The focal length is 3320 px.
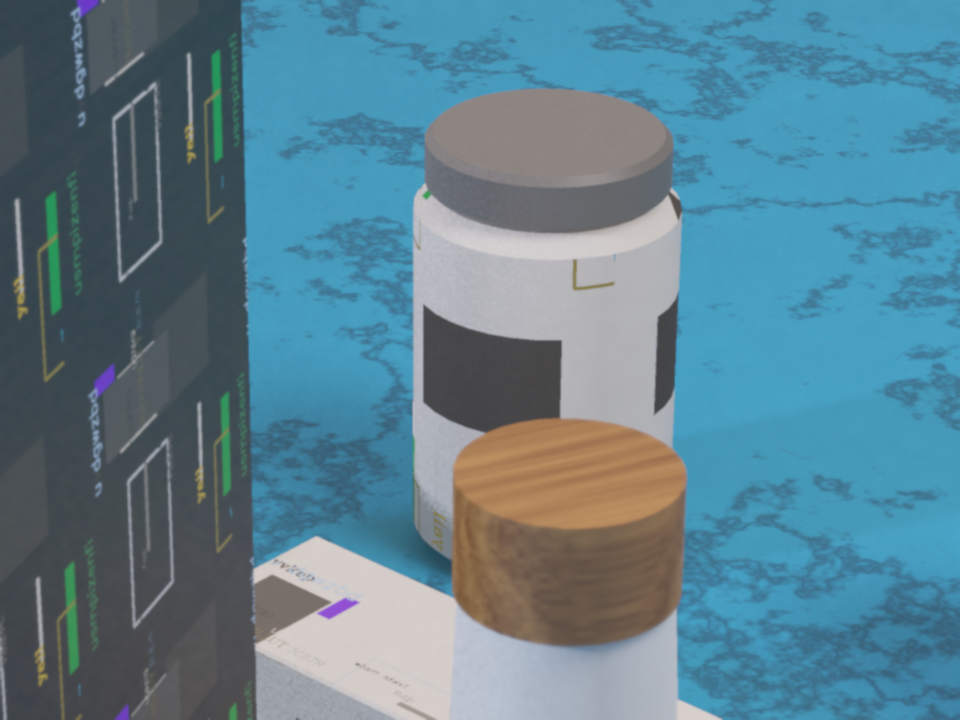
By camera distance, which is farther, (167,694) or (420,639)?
(420,639)

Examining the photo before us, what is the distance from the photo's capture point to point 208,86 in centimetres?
54.7

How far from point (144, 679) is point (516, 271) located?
27.3 centimetres

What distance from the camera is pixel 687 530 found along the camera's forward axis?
2.910ft

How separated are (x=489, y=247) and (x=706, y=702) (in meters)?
0.12

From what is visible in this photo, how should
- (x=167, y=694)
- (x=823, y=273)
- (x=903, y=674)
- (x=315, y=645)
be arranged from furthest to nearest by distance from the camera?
(x=823, y=273) > (x=903, y=674) > (x=315, y=645) > (x=167, y=694)

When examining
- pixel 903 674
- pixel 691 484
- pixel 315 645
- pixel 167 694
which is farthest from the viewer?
pixel 691 484

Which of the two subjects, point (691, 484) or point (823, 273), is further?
point (823, 273)

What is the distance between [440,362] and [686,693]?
104 millimetres

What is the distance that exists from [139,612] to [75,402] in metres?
0.05

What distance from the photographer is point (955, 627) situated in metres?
0.84

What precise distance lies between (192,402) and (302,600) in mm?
216

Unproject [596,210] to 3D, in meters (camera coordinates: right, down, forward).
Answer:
(0.028, -0.037, 0.811)

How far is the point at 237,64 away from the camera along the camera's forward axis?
55.8 centimetres

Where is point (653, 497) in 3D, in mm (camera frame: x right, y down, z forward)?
(22, 17, 419)

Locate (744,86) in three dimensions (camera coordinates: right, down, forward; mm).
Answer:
(94, -97, 1179)

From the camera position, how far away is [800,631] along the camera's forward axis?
0.84m

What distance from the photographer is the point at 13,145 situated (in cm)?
47.9

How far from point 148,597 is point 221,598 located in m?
0.04

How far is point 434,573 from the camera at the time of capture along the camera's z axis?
0.86 metres

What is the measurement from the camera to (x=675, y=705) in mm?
436

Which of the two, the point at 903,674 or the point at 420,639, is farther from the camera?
the point at 903,674

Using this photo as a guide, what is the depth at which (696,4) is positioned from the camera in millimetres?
1255
